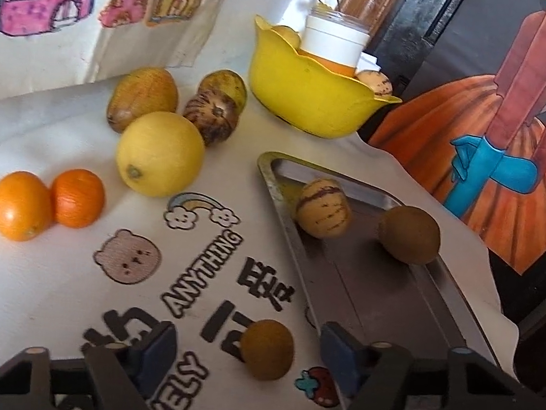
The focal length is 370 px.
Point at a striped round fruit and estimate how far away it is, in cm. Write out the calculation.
Location: (323, 215)
Endpoints: (323, 178), (323, 238)
Size in the image = 238 - 178 = 60 px
Actual size ≈ 4.5 cm
Depth = focal length × actual size / size in the image = 370 × 4.5 / 60 = 27.8 cm
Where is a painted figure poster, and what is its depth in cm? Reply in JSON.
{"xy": [512, 146], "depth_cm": 67.3}
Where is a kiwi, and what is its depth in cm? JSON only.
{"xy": [408, 230], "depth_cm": 30.8}
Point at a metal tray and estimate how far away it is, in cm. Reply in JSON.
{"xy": [416, 308], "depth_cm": 28.8}
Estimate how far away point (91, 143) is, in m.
0.246
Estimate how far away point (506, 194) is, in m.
0.734
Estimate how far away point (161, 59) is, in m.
0.315
